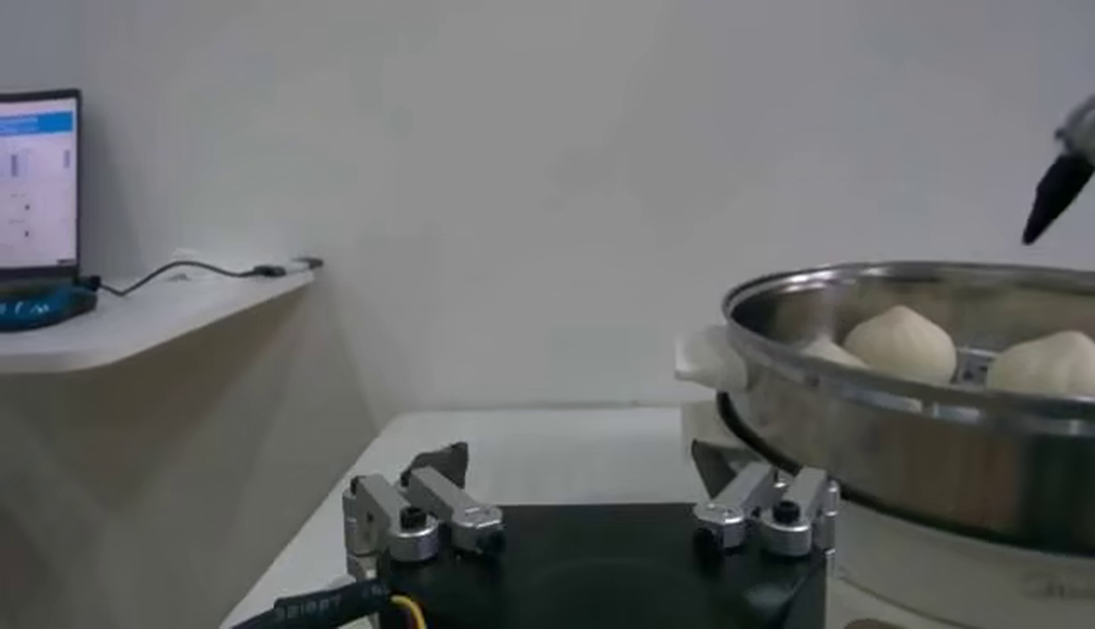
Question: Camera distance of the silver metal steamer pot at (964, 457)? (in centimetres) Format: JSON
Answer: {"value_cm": 25.0}

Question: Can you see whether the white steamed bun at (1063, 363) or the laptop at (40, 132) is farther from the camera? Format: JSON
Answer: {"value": "laptop"}

